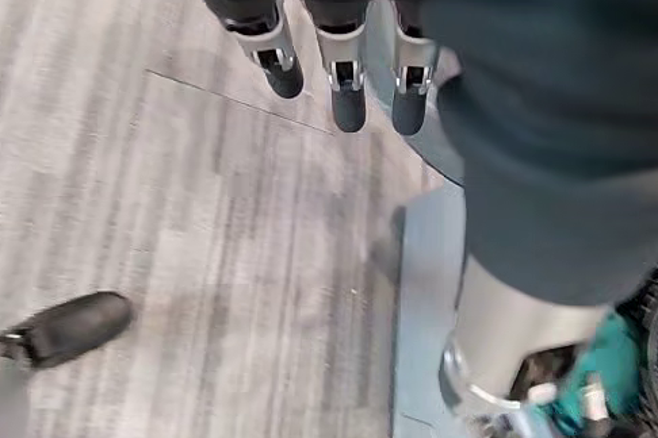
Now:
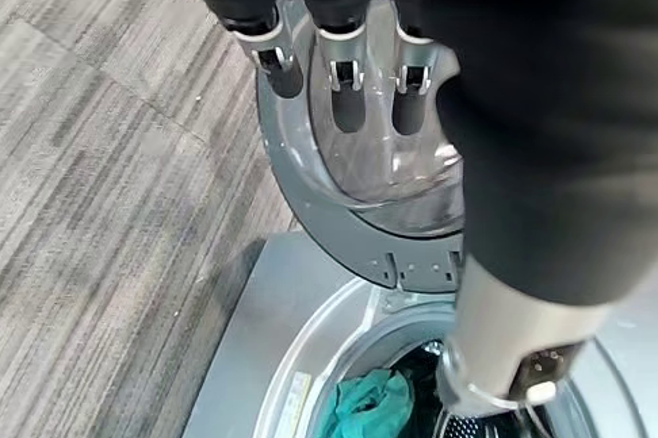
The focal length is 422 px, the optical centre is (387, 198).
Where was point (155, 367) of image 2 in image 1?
[352, 341]
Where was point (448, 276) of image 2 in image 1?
hidden
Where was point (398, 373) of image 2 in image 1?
hidden
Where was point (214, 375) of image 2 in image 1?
[405, 336]
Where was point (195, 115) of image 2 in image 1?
[311, 110]
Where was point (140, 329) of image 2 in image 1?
[330, 311]
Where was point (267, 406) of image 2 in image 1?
hidden
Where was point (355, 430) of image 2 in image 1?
hidden
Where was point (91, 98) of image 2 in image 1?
[227, 123]
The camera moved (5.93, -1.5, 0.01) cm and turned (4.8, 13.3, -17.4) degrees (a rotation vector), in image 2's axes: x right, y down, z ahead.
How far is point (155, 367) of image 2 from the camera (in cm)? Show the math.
Match in image 1: (352, 341)
Lens distortion: small
Corrected for the turn = (352, 341) rotated by (-4.8, -13.3, 17.4) degrees = (196, 357)
Shift in x = 196 - 155 = 41 px
Pixels from centre = 196 - 387 = -191 px
Depth = (focal length · move right - pixels from centre · move ahead) / shift = (422 · 5.93 - (-191) · 0.01) / 41 = (2502.46 - (-1.91)) / 41 = 2504.37 / 41 = 61.1 cm
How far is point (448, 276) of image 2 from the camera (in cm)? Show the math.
Match in image 1: hidden, so can't triangulate
Depth by eye ≈ 47.0 cm
